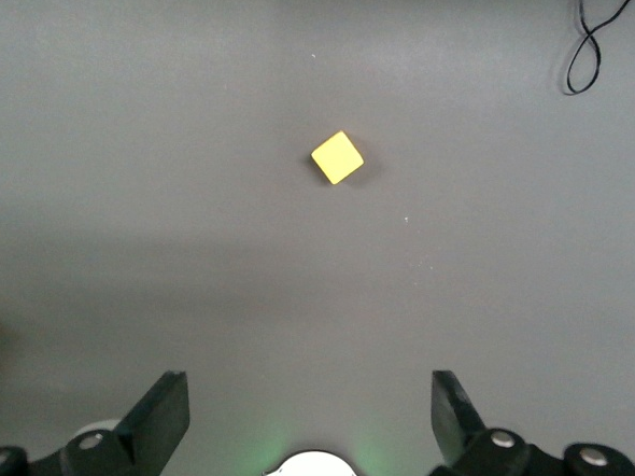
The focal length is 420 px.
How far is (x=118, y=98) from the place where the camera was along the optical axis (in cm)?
57.9

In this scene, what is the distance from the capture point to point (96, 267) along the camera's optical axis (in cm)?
65.0

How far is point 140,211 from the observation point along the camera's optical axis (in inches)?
24.46

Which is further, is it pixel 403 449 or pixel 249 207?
pixel 403 449

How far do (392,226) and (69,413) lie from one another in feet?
2.09

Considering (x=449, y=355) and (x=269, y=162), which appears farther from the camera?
(x=449, y=355)

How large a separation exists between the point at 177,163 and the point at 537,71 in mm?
508

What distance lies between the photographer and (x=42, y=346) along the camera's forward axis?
2.272 ft

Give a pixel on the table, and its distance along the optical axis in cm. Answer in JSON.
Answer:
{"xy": [310, 408], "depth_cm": 69.9}

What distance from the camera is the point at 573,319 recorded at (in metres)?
0.63

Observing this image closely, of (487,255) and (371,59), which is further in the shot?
(487,255)

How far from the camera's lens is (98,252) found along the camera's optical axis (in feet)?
2.11

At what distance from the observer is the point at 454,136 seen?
568 mm

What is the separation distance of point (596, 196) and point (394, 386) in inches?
16.51

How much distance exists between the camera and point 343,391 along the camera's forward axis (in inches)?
27.03

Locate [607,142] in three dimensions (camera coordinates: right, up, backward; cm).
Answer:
(40.1, 13.2, -55.9)

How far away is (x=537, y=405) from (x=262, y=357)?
463 mm

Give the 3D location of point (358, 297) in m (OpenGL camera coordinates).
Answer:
(0.064, -0.092, -0.641)
